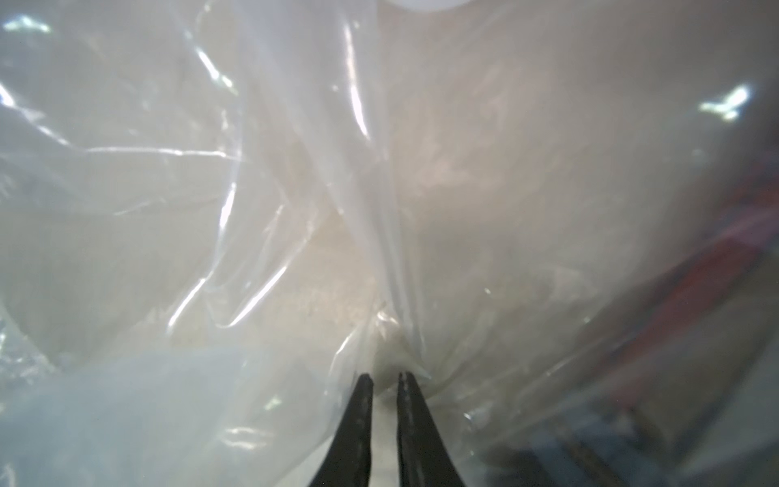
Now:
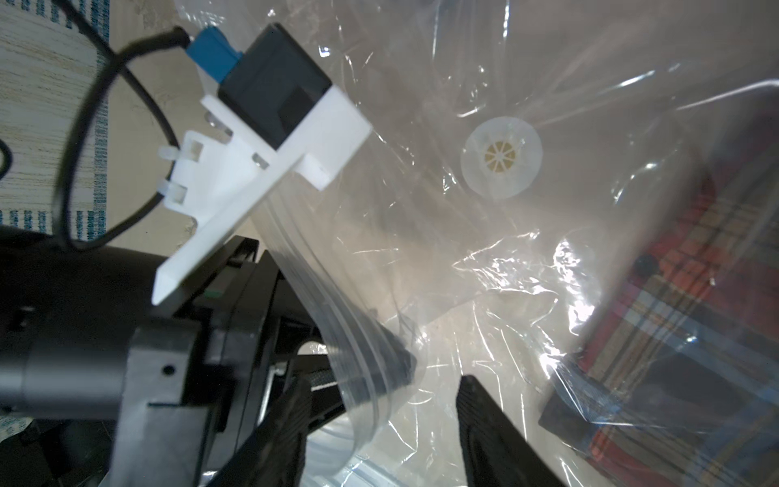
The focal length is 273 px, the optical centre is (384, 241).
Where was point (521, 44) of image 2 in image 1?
out of view
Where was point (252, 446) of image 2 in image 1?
on the gripper
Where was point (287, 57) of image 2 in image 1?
moved
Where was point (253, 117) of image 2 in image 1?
moved
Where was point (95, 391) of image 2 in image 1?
moved
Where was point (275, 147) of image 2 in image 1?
moved
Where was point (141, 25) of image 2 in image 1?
out of view
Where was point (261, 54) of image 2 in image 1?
moved
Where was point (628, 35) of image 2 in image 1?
out of view
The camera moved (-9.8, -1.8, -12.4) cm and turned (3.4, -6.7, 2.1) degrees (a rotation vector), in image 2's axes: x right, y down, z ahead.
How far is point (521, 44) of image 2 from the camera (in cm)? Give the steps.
Same point in image 1: out of view, so can't triangulate
Depth ≈ 19.5 cm
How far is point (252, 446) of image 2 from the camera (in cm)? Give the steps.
Same point in image 1: it moves with the camera, so can't triangulate
Depth ≈ 6.5 cm
